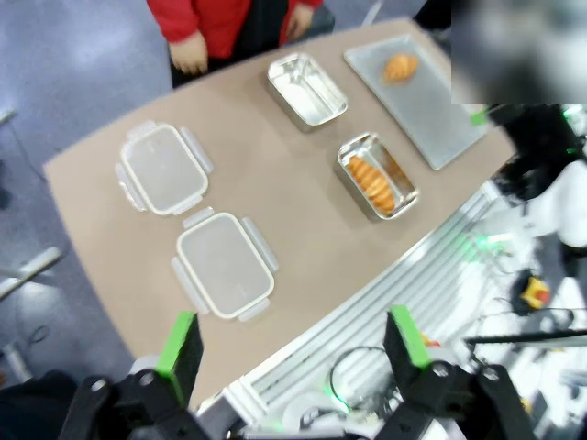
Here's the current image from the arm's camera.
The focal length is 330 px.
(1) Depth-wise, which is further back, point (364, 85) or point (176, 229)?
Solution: point (364, 85)
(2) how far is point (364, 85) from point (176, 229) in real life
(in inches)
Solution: 23.8 inches
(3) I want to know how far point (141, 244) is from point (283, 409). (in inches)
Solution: 19.2 inches
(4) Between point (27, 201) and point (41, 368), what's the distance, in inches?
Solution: 33.5 inches
